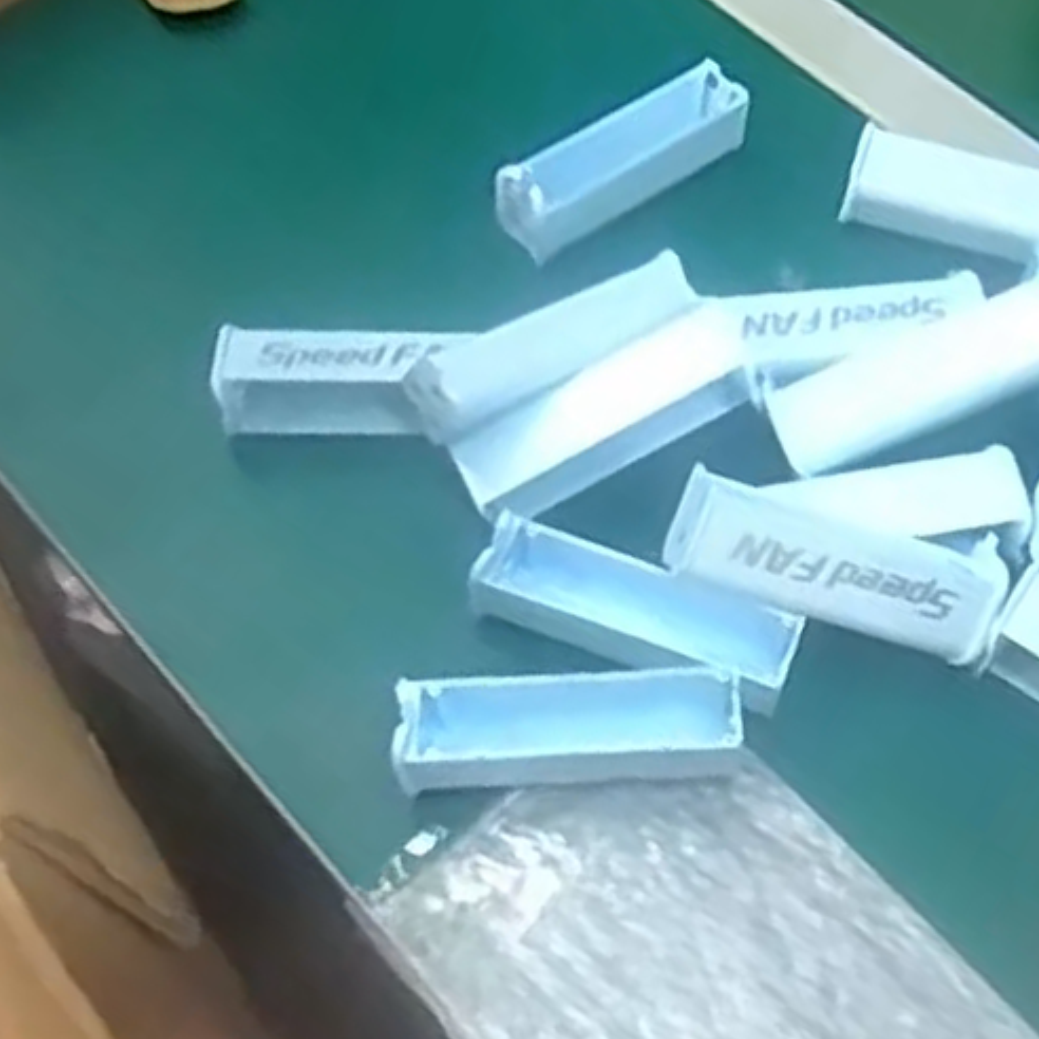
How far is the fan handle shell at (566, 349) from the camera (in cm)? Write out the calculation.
Opposite edges: (416, 411), (680, 261)
Physical size ≈ 10.2 cm
Size in the image = sqrt((680 - 416)^2 + (411 - 261)^2) = 304 px
Focal length ≈ 1420 px
Depth = focal length * physical size / size in the image = 1420 * 10.2 / 304 = 47.6 cm
